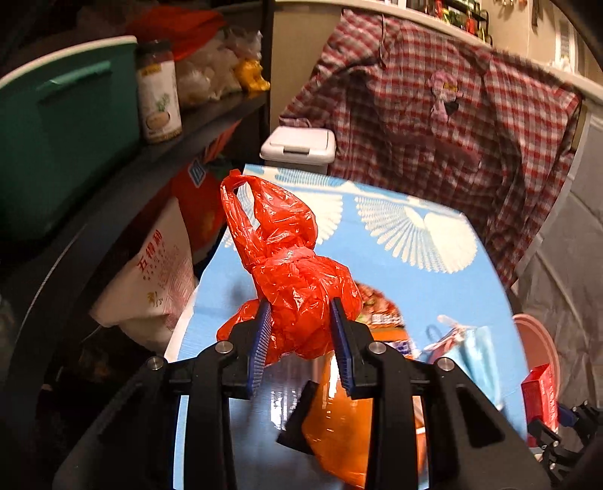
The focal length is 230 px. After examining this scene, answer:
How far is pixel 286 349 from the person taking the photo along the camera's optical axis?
0.378 ft

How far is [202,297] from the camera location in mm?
248

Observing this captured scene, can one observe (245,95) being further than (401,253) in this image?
Yes

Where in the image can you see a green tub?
[57,132]

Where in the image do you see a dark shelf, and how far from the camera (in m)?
[113, 189], 0.173 m

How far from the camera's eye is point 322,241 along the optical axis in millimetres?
345

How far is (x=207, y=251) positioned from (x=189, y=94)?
0.360m

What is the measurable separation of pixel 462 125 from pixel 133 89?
2.367ft

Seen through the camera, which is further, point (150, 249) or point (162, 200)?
point (162, 200)

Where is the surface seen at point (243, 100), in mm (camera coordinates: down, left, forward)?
(-350, 141, 468)

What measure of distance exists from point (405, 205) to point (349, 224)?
13.9 cm

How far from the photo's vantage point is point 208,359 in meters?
0.066

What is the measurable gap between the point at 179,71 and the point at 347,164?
1.897ft

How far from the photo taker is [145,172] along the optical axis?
0.684 feet

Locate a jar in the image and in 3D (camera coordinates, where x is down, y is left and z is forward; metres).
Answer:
(158, 98), at (-0.191, 0.187, 0.214)

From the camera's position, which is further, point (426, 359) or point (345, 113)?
point (345, 113)

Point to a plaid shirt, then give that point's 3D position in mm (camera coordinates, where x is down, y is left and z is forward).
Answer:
(433, 113), at (-375, -375, 504)

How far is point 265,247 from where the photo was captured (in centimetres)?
14.4

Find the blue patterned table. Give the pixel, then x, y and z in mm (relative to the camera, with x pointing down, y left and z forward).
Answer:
(415, 264), at (29, -175, 329)

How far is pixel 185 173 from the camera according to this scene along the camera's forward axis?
40.7 centimetres

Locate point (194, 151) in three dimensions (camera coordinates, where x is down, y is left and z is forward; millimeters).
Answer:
(-141, 162, 301)

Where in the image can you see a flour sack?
(151, 279)

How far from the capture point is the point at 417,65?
0.447m
